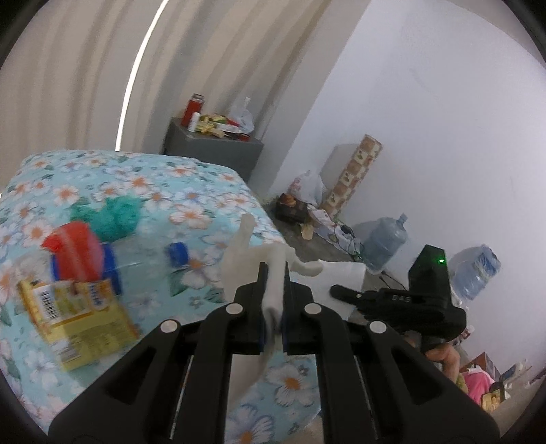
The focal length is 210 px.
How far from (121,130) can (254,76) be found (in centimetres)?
95.6

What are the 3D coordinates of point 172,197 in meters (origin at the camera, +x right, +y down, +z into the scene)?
(-0.194, -0.042, 0.374)

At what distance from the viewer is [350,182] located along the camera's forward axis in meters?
1.546

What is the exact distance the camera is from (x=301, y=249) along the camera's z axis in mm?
1338

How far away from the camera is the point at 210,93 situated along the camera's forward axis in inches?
45.38

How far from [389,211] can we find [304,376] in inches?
63.99

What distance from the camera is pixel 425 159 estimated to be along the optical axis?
1.270m

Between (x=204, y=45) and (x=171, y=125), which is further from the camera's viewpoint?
(x=171, y=125)

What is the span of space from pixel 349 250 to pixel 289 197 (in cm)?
60.8

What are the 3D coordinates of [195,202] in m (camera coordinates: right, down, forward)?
(-0.150, -0.033, 0.392)

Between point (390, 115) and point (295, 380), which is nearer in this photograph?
point (295, 380)

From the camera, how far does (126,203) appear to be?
0.232 metres

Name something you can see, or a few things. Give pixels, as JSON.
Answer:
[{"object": "crumpled white tissue", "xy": [253, 260]}]

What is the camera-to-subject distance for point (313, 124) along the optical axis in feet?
4.404

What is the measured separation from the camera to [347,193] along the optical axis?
1.600 m

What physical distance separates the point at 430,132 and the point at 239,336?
1.821m

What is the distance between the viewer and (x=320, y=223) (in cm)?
153.3

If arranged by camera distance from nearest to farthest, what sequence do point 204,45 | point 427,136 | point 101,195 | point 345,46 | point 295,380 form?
point 295,380 → point 101,195 → point 204,45 → point 345,46 → point 427,136
